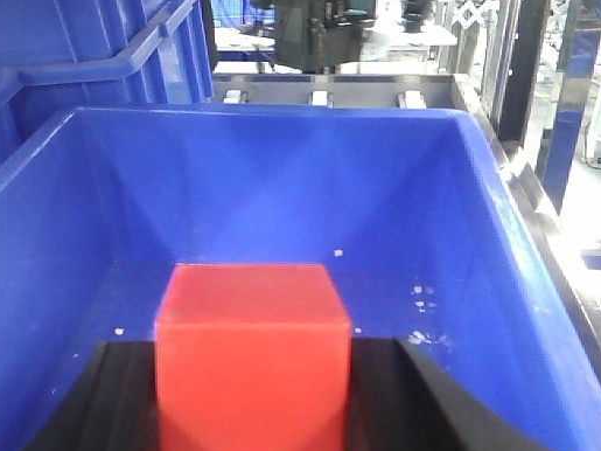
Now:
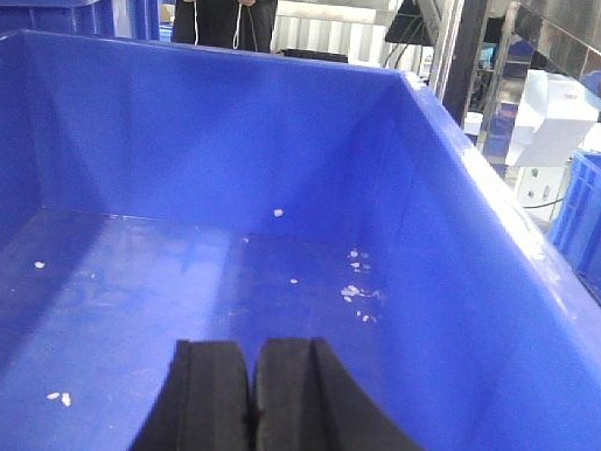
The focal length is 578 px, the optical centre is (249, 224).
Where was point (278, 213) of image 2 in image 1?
[338, 253]
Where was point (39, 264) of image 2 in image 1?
[118, 331]
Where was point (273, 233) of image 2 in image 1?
[335, 271]
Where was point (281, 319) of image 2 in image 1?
hidden
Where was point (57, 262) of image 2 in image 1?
[134, 325]
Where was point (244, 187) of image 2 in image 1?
[302, 232]
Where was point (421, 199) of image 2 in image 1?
[480, 283]
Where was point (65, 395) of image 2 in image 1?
out of view
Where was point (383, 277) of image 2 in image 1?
[447, 329]
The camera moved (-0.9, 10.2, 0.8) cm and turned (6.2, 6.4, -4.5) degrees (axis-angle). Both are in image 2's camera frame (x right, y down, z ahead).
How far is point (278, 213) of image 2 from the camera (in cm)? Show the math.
Same point in image 1: (338, 253)
Lens distortion: small
With the camera's turn undone = (338, 253) rotated by (-6.2, -6.4, 4.5) degrees = (268, 320)
Shift in y = 320 - 213 = 107 px
Pixels from centre = 320 - 224 = 96 px
Depth = (focal length × move down - pixels from centre × move ahead) / shift = (578 × 10.2 - 96 × 0.8) / 107 = (5895.6 - 76.8) / 107 = 5818.8 / 107 = 54.4 cm
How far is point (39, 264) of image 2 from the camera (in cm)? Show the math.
Same point in image 1: (118, 331)
Lens distortion: small
With the camera's turn undone = (118, 331) rotated by (-6.2, -6.4, 4.5) degrees = (32, 388)
Shift in y = 388 - 264 = 124 px
Pixels from centre = 388 - 224 = 164 px
Depth = (focal length × move down - pixels from centre × move ahead) / shift = (578 × 10.2 - 164 × 0.8) / 124 = (5895.6 - 131.2) / 124 = 5764.4 / 124 = 46.5 cm
